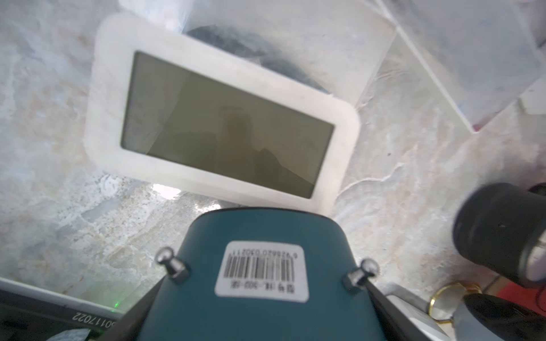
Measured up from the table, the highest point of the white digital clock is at 5 cm.
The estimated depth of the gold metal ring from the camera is 23 cm.
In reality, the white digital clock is 7 cm wide.
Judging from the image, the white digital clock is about 14 cm long.
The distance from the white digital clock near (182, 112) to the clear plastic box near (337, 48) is 12 cm.
